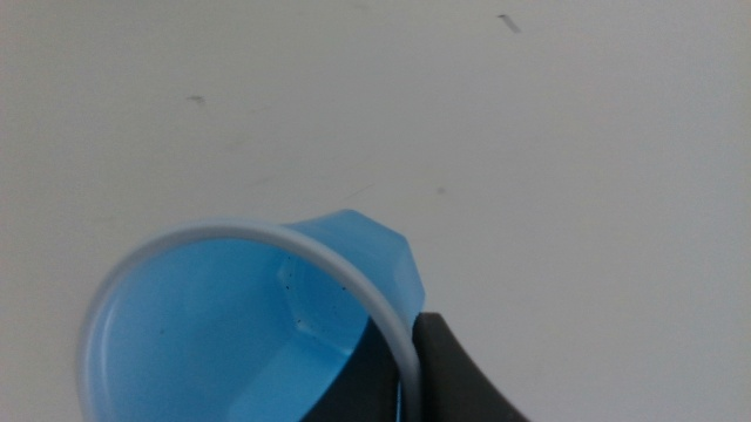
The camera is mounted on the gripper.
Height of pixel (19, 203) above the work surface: 0 cm
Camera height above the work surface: 34 cm
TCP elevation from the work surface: 22 cm
